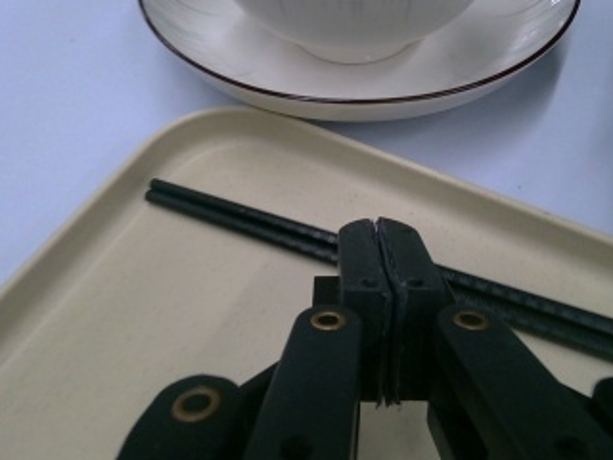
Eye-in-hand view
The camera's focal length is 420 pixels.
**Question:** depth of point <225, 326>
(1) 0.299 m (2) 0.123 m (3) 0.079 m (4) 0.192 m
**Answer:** 2

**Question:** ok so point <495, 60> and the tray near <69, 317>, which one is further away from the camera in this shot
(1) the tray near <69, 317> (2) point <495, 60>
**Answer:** 2

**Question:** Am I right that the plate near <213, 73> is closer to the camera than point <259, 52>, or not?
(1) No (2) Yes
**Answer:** 2

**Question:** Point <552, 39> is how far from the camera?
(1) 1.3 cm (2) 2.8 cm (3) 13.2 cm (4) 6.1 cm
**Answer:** 3

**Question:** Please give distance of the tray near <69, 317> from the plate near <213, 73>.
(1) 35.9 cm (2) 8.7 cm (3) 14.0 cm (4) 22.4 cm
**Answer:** 2

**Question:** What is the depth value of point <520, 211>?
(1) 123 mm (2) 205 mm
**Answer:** 1

